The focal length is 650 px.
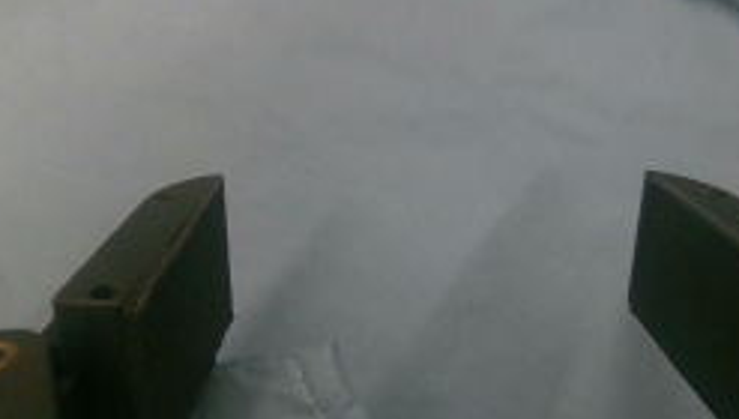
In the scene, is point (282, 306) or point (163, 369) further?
point (282, 306)

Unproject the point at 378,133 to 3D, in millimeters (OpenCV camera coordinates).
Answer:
(2, -17, 141)

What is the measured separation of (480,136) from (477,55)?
22 mm

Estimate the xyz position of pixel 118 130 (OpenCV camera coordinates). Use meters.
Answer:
(-0.055, -0.018, 0.142)

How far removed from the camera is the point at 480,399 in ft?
0.382

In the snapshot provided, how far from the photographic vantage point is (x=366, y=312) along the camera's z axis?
0.123 m

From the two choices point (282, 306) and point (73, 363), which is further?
point (282, 306)

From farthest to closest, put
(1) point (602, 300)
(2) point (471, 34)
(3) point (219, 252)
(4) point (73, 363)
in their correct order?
(2) point (471, 34)
(1) point (602, 300)
(3) point (219, 252)
(4) point (73, 363)

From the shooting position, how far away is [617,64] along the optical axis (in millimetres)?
149

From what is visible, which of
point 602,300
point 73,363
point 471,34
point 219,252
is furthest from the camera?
point 471,34

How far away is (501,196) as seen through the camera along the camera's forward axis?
0.440 feet

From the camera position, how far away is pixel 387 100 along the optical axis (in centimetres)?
14.5

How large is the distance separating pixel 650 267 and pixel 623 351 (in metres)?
0.026

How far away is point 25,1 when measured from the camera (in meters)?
0.159

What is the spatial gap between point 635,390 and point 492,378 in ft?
0.081

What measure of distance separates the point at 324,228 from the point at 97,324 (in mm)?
68

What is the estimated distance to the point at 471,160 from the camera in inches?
5.42

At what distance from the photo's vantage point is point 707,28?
15.4cm

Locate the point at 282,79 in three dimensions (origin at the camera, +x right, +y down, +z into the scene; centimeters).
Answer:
(-2.0, -3.0, 14.8)

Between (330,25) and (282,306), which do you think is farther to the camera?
(330,25)

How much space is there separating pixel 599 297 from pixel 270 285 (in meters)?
0.063

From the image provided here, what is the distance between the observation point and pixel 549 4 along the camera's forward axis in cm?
15.7
